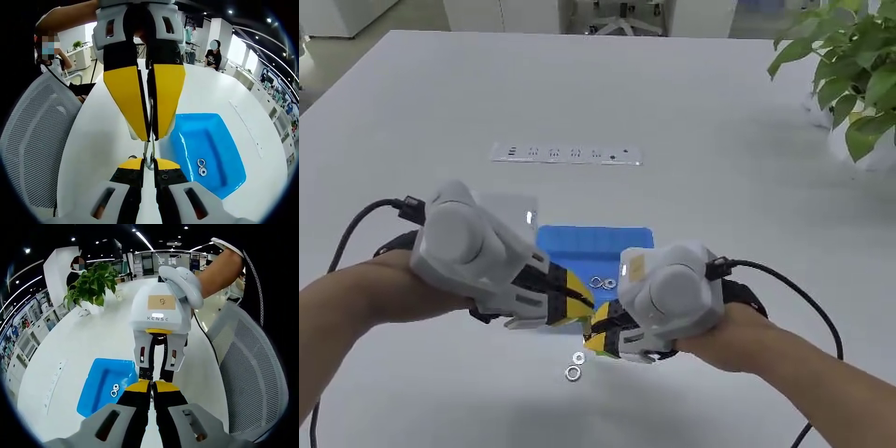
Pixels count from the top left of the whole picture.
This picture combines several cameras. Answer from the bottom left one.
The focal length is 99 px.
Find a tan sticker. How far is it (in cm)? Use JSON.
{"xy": [161, 302], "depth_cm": 9.1}
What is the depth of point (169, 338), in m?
0.148
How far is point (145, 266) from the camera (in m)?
5.137
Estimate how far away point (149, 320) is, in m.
0.092
